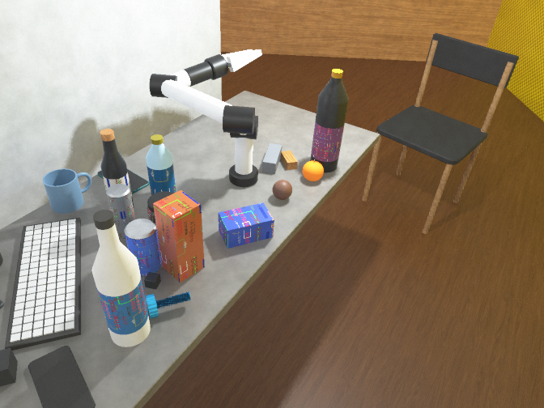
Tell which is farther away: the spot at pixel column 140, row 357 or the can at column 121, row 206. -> The can at column 121, row 206
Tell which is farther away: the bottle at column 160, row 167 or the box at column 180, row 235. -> The bottle
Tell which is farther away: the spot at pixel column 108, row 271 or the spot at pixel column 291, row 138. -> The spot at pixel column 291, row 138
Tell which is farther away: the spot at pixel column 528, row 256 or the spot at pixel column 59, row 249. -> The spot at pixel column 528, row 256
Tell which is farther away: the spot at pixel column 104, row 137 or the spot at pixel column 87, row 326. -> The spot at pixel column 104, row 137
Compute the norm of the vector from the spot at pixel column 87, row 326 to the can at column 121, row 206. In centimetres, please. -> 27.8 cm
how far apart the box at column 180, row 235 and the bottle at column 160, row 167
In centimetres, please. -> 28.7 cm
